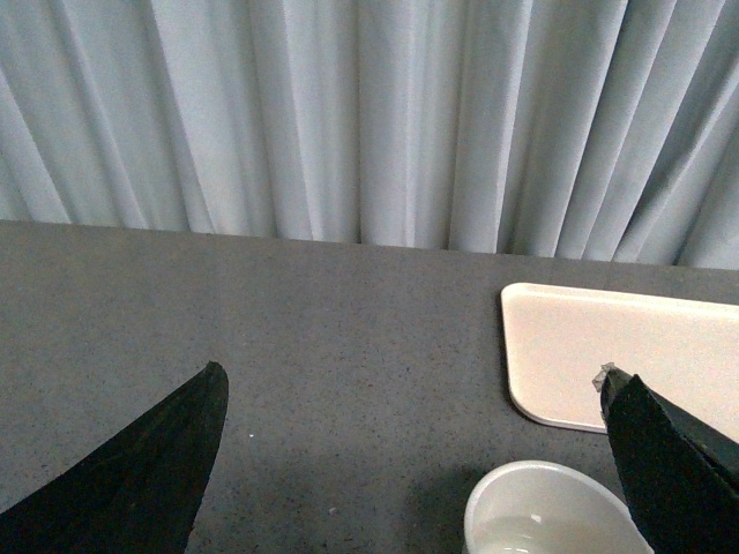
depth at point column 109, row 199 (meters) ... 0.716
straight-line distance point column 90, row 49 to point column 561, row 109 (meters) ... 0.584
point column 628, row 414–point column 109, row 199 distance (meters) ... 0.792
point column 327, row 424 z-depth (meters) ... 0.388
